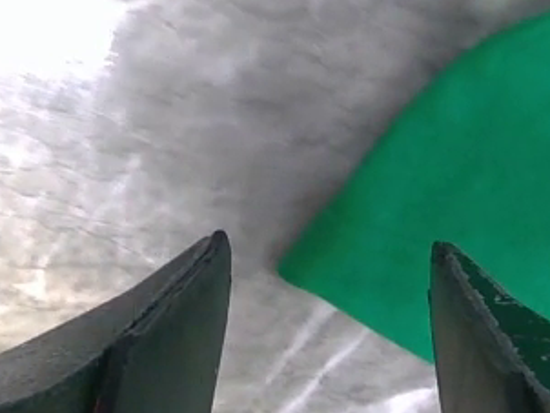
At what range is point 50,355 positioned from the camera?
3.52 inches

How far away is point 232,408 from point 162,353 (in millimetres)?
98

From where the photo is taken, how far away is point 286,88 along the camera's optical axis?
0.493 feet

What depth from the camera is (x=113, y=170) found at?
0.16 metres

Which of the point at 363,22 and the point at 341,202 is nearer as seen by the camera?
the point at 363,22

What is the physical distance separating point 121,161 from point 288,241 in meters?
0.04

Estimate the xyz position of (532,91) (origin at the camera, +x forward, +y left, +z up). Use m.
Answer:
(0.152, -0.057, 0.026)

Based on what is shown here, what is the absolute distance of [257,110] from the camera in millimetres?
152

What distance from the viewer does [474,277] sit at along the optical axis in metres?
0.12

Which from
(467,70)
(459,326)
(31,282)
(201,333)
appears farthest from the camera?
(31,282)

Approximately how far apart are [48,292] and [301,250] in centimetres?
5.9

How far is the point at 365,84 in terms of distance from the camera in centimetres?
15.0

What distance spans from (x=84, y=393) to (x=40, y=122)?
0.09m

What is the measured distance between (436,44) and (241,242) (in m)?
0.06

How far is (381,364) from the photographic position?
7.56 inches

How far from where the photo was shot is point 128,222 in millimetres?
165

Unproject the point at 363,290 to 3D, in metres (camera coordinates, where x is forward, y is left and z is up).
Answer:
(0.177, -0.022, -0.021)

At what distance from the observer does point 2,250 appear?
0.547ft

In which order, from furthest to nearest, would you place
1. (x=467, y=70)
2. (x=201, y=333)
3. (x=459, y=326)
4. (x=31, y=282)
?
(x=31, y=282), (x=467, y=70), (x=201, y=333), (x=459, y=326)

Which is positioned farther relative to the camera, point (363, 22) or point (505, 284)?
point (505, 284)

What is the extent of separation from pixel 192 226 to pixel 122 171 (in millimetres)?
20

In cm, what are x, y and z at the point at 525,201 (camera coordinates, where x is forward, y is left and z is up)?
(16.7, -6.1, 0.1)

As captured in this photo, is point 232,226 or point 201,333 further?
point 232,226
